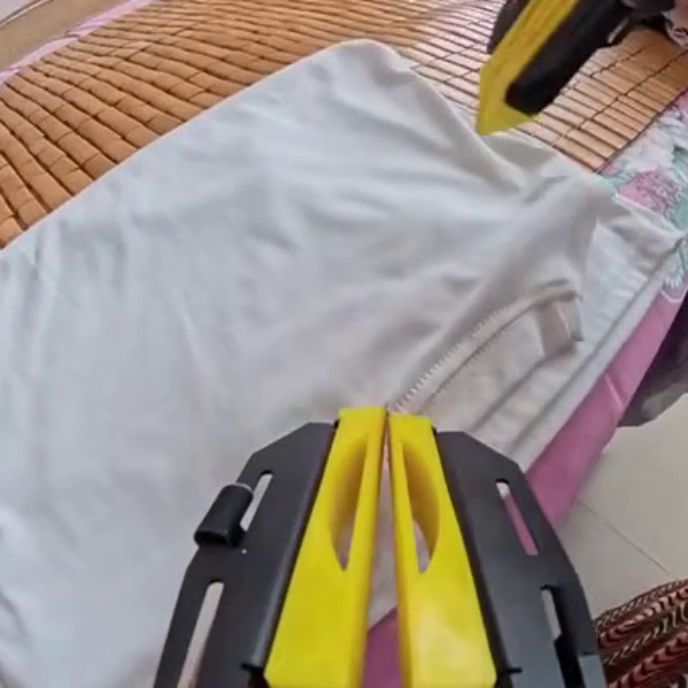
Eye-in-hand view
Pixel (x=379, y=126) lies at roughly 0.29 meters from the camera.
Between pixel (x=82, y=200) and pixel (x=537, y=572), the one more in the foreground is pixel (x=537, y=572).
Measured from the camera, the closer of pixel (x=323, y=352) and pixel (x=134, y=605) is pixel (x=134, y=605).
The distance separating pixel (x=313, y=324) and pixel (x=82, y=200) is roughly 0.21 meters.
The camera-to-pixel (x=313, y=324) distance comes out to 0.21 meters.
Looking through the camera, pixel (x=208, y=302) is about 0.22 meters away.
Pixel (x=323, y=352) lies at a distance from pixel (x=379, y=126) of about 0.18 meters.
